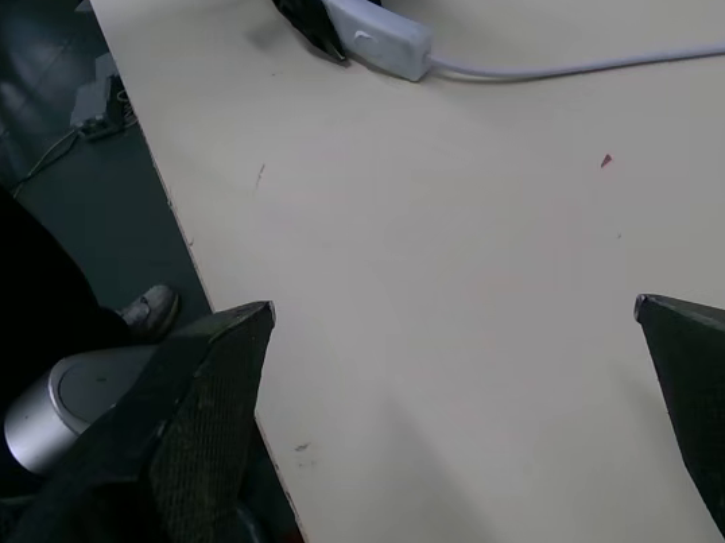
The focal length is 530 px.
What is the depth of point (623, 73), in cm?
24.4
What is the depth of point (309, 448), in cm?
16.9
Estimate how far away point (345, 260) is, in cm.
21.3
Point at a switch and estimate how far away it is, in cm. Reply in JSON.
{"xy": [380, 37], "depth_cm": 25.2}
